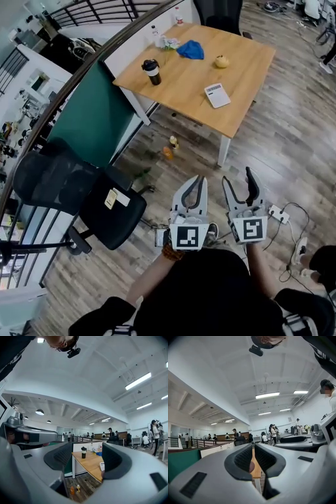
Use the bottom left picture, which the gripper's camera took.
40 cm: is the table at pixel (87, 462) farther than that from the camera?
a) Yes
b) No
a
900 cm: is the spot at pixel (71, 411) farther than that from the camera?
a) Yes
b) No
b
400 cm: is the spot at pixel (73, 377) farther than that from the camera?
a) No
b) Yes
a
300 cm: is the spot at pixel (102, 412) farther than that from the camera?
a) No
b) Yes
a
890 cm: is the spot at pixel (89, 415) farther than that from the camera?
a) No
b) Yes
a
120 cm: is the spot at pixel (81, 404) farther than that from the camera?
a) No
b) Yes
b
